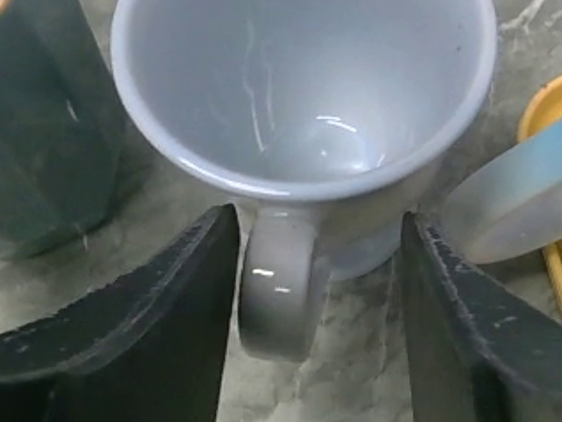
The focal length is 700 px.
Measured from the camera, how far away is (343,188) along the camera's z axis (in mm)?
135

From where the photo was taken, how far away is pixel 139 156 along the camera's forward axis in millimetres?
250

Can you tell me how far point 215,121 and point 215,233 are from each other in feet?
0.18

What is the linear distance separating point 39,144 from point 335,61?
8.1cm

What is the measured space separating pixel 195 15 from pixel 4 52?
0.149 feet

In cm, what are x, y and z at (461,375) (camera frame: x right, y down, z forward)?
(1.7, 1.5, 6.6)

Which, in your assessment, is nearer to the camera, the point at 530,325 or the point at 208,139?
the point at 530,325

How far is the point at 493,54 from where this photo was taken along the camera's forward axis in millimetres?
145

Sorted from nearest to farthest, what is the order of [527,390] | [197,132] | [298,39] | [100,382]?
[527,390]
[100,382]
[197,132]
[298,39]

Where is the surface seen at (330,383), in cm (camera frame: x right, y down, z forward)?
(1.5, 5.2, 21.5)

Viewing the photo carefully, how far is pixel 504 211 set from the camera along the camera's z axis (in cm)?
17.3

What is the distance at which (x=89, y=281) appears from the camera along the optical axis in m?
0.23

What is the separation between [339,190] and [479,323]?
0.178 ft

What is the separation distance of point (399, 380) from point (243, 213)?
3.59 inches

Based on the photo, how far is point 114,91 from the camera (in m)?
0.21

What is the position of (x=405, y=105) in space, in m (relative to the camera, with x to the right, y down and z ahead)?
(0.033, -0.028, 0.183)

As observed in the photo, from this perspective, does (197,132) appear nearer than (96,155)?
Yes

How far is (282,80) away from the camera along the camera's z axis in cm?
19.6

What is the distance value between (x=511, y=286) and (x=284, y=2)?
115 millimetres

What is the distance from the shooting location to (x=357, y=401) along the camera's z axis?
212 millimetres

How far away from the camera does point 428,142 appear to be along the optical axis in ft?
0.45

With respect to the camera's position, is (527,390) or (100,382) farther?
(100,382)

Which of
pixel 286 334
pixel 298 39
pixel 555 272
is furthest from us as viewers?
pixel 555 272
